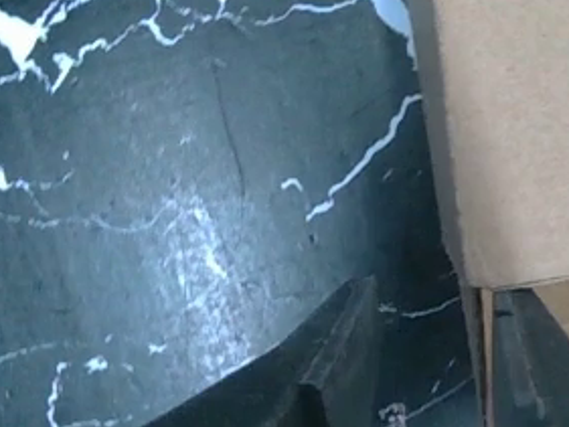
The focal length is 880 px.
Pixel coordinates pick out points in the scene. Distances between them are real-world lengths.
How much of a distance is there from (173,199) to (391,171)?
0.156ft

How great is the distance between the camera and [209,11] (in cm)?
19.4

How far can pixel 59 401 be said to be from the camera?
0.207m

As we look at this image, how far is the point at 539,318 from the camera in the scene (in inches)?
4.53

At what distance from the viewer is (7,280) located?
0.206 meters

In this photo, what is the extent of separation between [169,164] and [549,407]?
129 mm

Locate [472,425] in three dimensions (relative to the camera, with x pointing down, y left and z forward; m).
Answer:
(0.048, -0.043, 0.196)

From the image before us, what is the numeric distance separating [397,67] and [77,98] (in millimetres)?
68

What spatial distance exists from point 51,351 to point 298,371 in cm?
11.8

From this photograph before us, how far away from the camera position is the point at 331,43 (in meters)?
0.191

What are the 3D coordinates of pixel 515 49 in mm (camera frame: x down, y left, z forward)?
(-24, -33, 124)

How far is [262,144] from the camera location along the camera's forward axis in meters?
0.196

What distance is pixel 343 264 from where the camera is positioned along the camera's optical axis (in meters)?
0.196

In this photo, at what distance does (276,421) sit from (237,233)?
4.48 inches

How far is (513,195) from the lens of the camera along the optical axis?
0.126m

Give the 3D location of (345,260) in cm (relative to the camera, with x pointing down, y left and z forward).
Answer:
(1.0, -1.4, 19.6)

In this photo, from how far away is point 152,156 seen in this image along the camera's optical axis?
199mm

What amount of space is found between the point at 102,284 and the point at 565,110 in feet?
0.381
